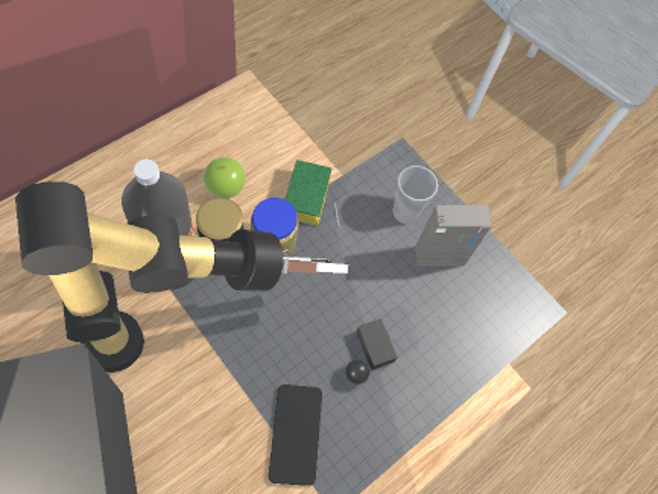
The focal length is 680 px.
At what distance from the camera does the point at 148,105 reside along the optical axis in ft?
4.37

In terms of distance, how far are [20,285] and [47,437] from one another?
0.40 meters

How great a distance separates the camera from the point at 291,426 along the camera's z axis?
3.452ft

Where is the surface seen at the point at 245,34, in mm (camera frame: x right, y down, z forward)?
(-286, -728, 2306)

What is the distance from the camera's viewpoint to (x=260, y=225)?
109.4cm

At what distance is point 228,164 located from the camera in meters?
1.17

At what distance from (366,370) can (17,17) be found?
737 mm

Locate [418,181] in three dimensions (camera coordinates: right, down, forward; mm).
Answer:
(158, -115, 1189)

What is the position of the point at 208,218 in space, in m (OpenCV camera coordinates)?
(-0.189, -0.046, 1.074)

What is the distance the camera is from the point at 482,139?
7.270 ft

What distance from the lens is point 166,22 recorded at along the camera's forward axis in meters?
1.18

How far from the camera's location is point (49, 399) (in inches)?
31.86

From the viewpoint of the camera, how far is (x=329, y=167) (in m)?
1.22

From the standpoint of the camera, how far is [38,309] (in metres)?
1.10

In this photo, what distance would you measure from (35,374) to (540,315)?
801 mm
